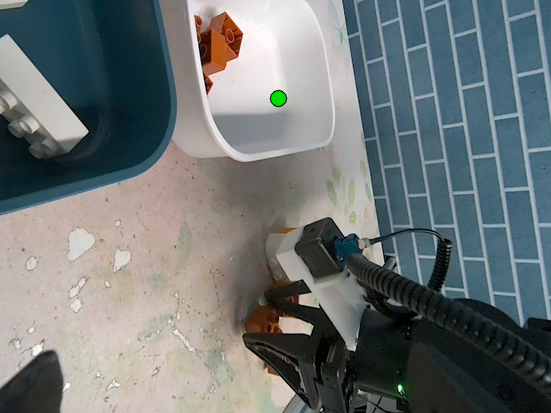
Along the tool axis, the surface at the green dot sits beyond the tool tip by 38.5cm.
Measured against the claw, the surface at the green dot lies right.
